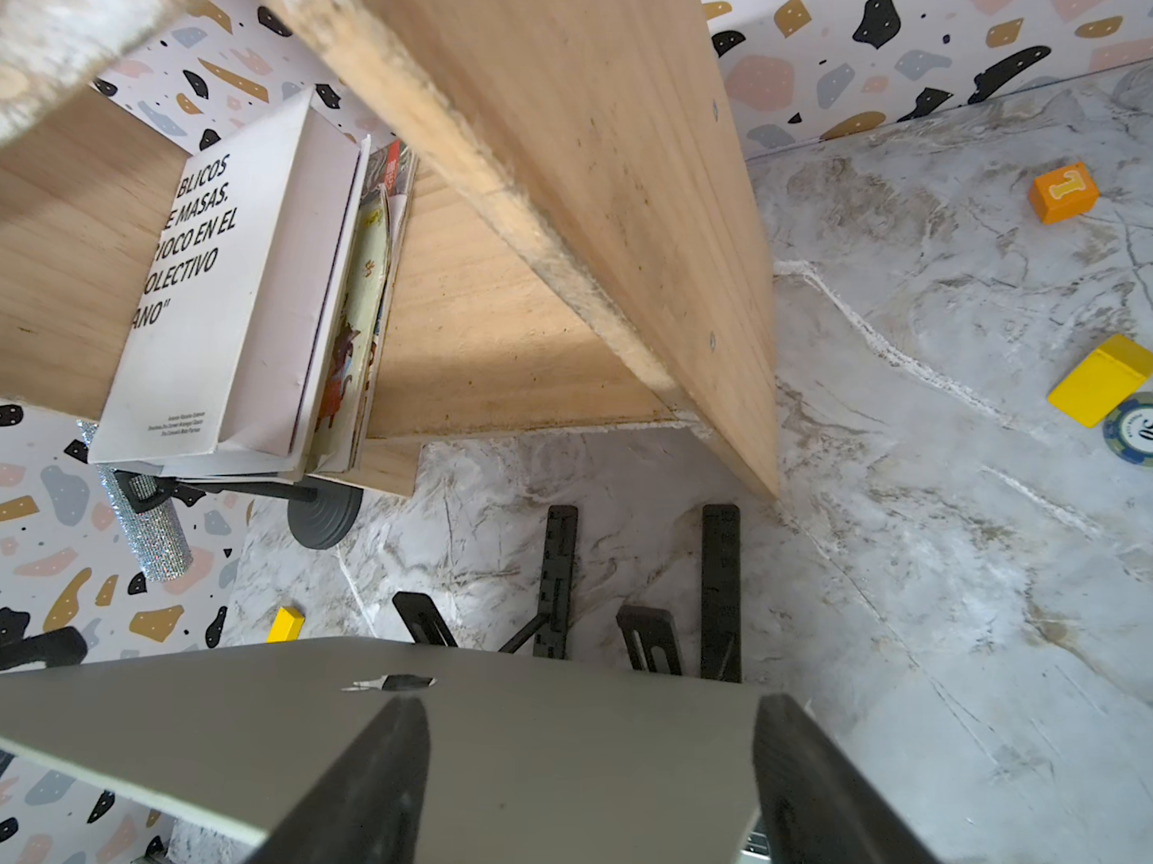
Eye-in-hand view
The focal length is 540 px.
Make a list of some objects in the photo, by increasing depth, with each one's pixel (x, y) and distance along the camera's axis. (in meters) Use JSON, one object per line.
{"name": "black plastic stand", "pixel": [649, 635], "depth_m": 0.275}
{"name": "white book", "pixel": [218, 356], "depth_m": 0.296}
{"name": "black plastic stand", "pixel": [424, 622], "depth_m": 0.344}
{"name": "orange cube", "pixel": [1060, 194], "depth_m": 0.374}
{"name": "silver glitter cylinder", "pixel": [156, 537], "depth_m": 0.496}
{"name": "yellow block", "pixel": [288, 622], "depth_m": 0.611}
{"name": "black round disc", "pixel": [320, 523], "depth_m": 0.625}
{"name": "black plastic stand", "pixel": [321, 512], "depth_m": 0.630}

